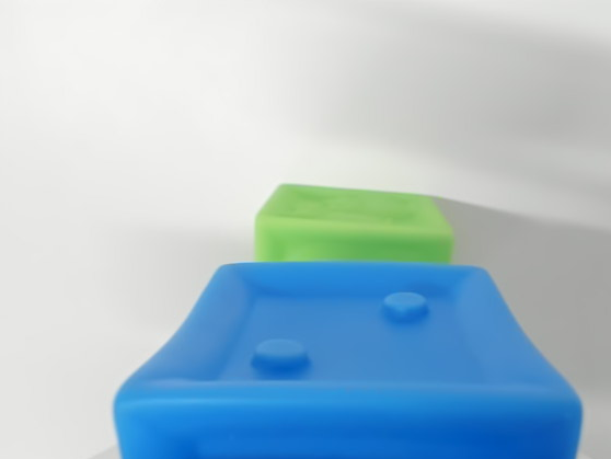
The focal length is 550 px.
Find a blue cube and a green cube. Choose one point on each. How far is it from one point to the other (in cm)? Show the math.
Blue cube: at (301, 416), depth ~ 7.0 cm
Green cube: at (307, 224), depth ~ 14.2 cm
Offset in the image plane ~ 3.0 cm
Depth offset = 14.2 - 7.0 = 7.2 cm
Distance = sqrt(offset in the image plane**2 + depth offset**2) = sqrt(3.0**2 + 7.2**2) = 7.8 cm
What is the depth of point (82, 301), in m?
0.201
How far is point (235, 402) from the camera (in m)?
0.069
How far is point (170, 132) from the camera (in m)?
0.185
